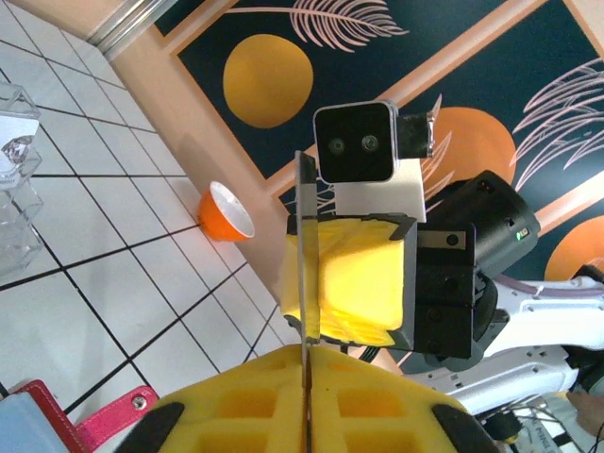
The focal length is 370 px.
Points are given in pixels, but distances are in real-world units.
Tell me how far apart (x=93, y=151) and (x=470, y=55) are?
0.64 m

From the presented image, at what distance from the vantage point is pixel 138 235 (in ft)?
1.50

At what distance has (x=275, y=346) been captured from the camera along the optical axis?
0.60 meters

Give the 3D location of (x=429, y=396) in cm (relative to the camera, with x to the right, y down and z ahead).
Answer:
(2.3, 3.0, 6.7)

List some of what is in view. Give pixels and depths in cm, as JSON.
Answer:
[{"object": "credit card", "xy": [304, 237], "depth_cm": 9.5}]

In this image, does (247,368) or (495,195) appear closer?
(247,368)

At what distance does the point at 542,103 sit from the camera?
2.167ft

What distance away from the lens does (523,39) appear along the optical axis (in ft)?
2.14

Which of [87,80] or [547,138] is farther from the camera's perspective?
[547,138]

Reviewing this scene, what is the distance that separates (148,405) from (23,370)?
0.09 metres

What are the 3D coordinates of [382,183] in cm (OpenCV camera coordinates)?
(4.6, -2.5, 21.0)

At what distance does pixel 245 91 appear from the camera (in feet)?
2.41

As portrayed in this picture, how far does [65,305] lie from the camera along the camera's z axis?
307 millimetres

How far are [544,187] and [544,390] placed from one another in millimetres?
410

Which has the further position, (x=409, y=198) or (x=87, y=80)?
(x=87, y=80)

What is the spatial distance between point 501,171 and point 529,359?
38.5cm

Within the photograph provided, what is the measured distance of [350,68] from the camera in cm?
70.4

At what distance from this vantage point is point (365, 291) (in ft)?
0.42
